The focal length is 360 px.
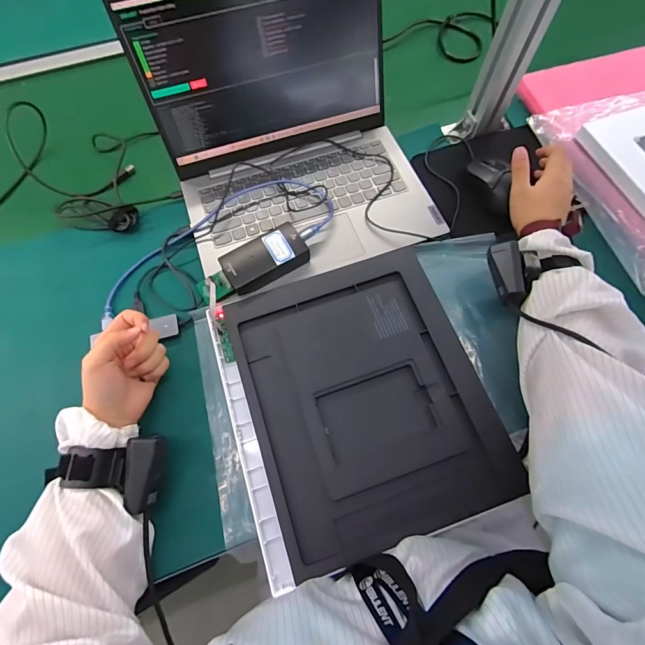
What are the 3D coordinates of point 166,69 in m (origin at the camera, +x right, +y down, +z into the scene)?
(-0.192, -0.310, 0.443)

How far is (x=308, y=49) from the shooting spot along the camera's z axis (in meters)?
0.480

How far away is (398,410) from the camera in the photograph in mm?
394

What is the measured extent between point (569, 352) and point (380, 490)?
0.720 feet

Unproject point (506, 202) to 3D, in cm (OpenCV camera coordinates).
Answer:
(24.5, -16.0, 48.0)

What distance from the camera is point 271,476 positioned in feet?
1.201

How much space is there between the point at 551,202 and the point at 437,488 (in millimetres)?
368

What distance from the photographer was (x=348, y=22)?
473 millimetres

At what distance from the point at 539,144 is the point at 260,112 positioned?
40.8 cm

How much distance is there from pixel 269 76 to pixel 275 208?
0.171 m

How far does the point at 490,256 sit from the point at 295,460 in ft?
1.062

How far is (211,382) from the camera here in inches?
16.73

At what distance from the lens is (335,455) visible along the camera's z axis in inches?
14.86

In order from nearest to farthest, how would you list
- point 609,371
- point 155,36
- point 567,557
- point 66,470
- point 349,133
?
point 567,557
point 609,371
point 66,470
point 155,36
point 349,133

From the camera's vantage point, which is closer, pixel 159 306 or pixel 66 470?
pixel 66 470

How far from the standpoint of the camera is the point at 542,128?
1.785 ft

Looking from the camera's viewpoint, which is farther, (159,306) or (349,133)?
(349,133)

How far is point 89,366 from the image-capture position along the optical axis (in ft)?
1.109

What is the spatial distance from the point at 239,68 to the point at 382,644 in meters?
0.604

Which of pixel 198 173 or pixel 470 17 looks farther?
pixel 470 17

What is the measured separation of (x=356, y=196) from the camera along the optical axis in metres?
0.512

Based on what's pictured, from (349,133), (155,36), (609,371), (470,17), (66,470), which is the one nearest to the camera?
(609,371)

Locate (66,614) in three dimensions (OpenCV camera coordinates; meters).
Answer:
(-0.205, 0.233, 0.288)
